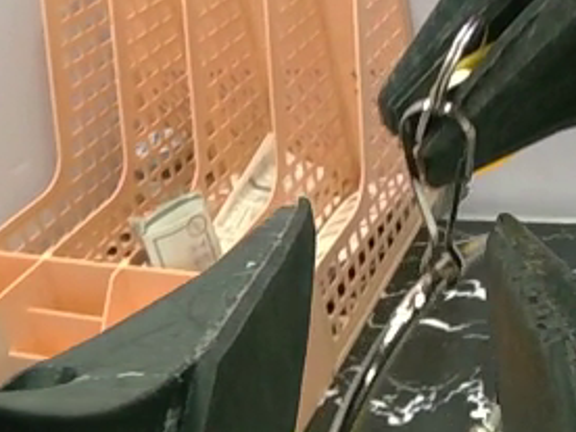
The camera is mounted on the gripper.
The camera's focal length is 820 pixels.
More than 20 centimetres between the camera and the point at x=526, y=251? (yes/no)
no
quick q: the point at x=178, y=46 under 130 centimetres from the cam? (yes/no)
yes
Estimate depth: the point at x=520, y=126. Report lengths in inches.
5.5
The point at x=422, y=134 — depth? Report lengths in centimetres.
14.0
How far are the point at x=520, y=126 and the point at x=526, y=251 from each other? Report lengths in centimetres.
3.1
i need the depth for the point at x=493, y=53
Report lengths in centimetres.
12.8
